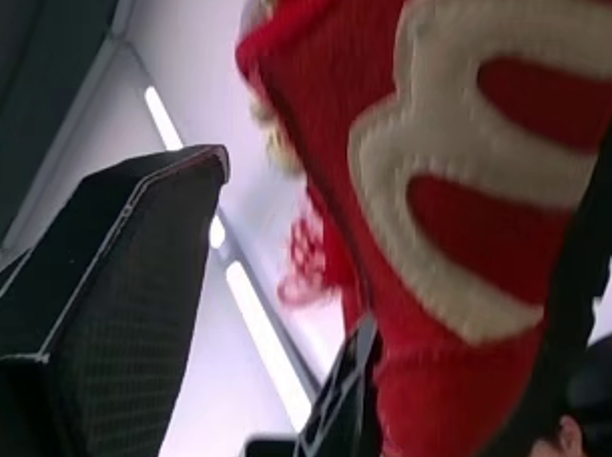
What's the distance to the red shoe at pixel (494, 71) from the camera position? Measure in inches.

4.1 in or so.

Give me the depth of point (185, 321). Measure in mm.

I'd say 97 mm.

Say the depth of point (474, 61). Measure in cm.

Somewhere near 10.3 cm.

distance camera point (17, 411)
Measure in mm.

Roughly 69 mm from the viewpoint.

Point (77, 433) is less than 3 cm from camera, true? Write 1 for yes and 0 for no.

0

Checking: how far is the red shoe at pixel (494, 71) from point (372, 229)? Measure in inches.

It comes to 1.3 in.

